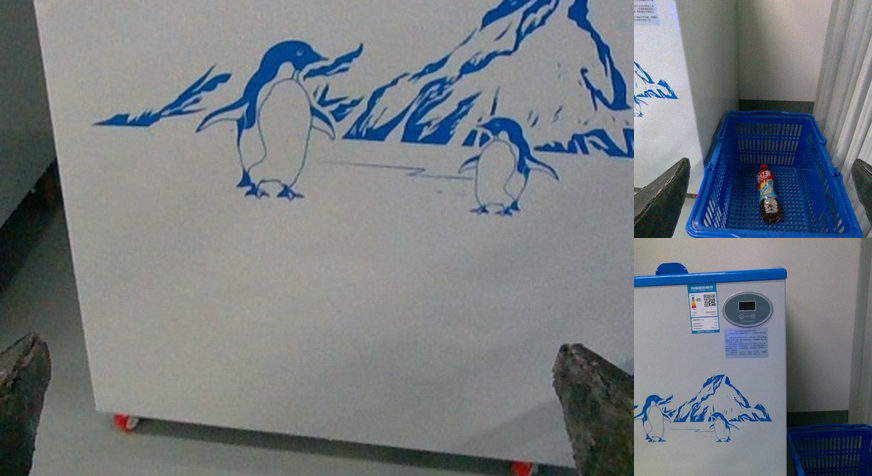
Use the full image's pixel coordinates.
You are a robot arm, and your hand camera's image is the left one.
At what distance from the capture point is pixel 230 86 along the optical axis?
0.438m

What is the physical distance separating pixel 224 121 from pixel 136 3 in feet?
0.322

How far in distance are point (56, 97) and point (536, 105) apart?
337 mm

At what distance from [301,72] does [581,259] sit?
0.847 feet

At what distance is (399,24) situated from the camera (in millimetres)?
413

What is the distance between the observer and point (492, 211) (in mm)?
486

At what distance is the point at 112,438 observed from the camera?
67.8 centimetres

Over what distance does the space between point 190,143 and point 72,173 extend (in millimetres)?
103

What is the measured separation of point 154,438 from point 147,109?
1.293 ft

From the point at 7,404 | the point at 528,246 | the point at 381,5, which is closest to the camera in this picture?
the point at 7,404

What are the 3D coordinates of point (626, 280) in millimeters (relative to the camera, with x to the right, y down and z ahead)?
(234, 32, 513)

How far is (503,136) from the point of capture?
45.4cm

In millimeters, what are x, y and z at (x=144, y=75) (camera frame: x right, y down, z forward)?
(-121, -114, 436)

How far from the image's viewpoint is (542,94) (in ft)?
1.437

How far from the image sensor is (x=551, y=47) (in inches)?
16.57

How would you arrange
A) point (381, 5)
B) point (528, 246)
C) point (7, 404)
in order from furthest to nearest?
point (528, 246) > point (381, 5) > point (7, 404)

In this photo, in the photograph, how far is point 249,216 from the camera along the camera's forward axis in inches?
19.41

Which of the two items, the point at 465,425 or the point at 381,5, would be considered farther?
the point at 465,425

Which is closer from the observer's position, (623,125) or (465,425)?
(623,125)

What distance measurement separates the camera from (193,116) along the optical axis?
45.1 centimetres

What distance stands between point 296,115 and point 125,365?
306mm

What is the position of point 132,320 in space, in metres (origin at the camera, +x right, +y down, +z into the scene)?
(-0.167, 0.074, 0.560)
